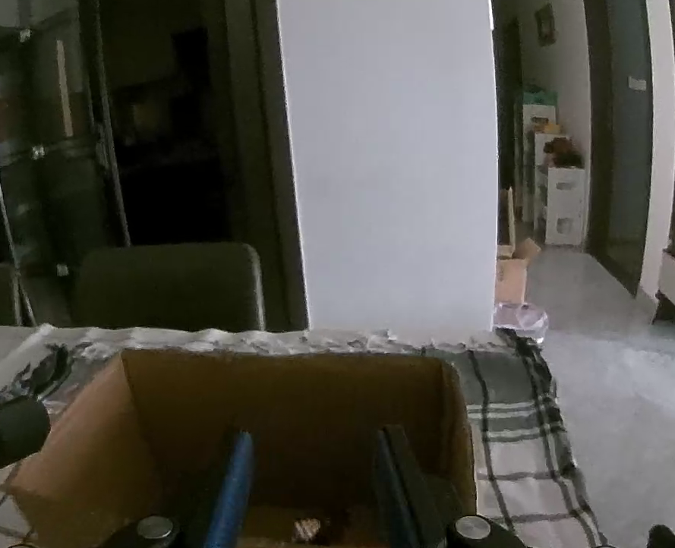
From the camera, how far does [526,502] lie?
329 millimetres

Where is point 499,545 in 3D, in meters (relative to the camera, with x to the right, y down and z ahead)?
(0.029, 0.047, 0.069)

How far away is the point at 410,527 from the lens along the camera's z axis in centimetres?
7.8

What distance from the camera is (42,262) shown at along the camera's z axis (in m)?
1.74

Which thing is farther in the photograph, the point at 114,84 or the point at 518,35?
the point at 518,35

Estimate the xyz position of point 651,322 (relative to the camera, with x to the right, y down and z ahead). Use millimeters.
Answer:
(1642, 217, 2034)

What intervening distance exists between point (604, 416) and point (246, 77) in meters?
1.70

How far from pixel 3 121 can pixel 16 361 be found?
148.3cm

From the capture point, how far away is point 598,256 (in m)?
2.97

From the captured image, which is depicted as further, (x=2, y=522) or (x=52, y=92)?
(x=52, y=92)

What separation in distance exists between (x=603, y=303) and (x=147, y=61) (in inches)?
97.32

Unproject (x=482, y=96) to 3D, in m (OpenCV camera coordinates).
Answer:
(0.408, -0.501, 1.208)

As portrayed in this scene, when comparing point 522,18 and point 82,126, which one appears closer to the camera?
point 82,126

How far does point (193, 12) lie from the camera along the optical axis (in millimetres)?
1395

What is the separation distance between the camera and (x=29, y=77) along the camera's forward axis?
1445mm

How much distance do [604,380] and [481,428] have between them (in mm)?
1562

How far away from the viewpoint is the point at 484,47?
45.60 inches

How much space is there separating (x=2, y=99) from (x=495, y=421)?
2.06 metres

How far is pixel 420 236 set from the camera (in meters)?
1.37

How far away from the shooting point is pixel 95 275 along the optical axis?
768mm

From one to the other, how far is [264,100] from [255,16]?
0.895ft

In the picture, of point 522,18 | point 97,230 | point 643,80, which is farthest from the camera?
point 522,18

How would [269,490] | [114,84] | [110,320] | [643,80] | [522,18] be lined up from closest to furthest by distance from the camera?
[269,490] → [110,320] → [114,84] → [643,80] → [522,18]
